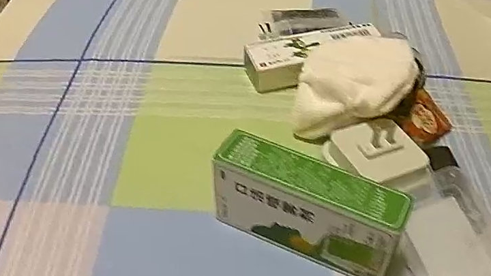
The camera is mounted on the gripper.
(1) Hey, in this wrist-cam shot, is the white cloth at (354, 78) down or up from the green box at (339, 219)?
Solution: Up.
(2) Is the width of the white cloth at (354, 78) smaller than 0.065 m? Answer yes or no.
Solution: No.
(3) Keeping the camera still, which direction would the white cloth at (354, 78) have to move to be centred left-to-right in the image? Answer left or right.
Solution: Left.
